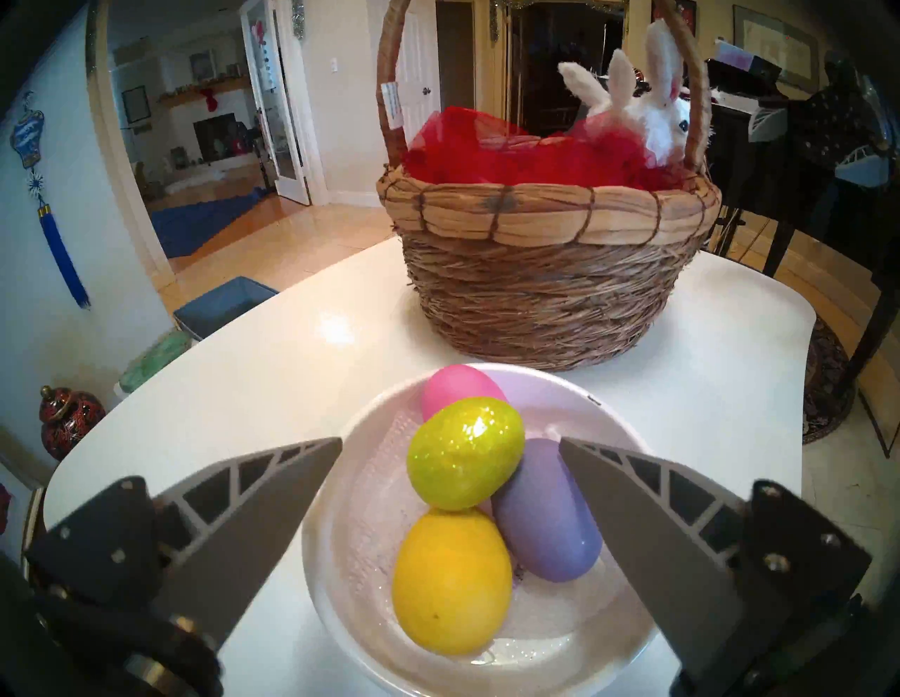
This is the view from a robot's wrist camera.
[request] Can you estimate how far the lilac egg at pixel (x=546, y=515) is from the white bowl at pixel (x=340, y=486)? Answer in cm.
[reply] approx. 8.5 cm
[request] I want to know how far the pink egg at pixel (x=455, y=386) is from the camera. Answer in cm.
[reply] approx. 14.9 cm
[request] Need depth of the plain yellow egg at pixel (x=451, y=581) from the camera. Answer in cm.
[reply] approx. 9.6 cm
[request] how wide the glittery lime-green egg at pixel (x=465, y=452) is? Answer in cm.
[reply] approx. 4.4 cm
